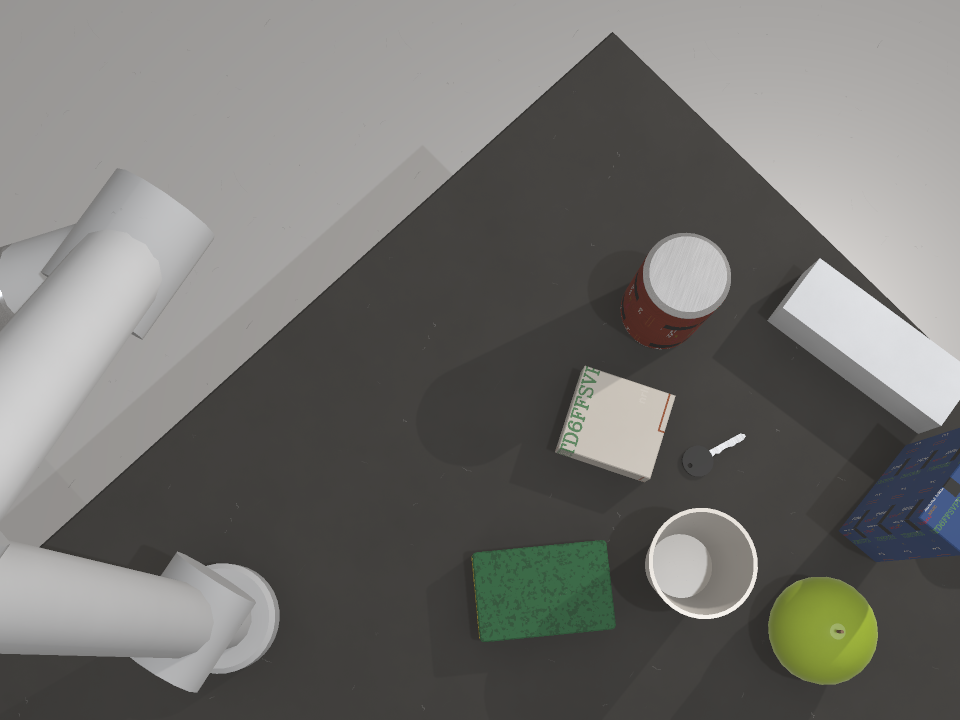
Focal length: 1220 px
Q1. I need to know if the spot at (653, 290) is closer than 200 centimetres to the camera. Reply YES or NO.
A1. YES

Q2. Give me the depth of the can @ (675, 290). Measure in centimetres.
A2. around 90.3 centimetres

Q3. Find which of the key @ (705, 457) and the spot at (40, 163) lies farther from the camera.
A3. the spot at (40, 163)

Q4. What's nearer the camera in this picture, the spot at (573, 440) or the spot at (431, 8)?
A4. the spot at (573, 440)

Q5. Which is the more faraway one, the spot at (838, 240) or the spot at (848, 669)?
A5. the spot at (838, 240)

Q6. Camera-wise, the spot at (82, 205) or the cup @ (702, 563), which is closer?
A6. the cup @ (702, 563)

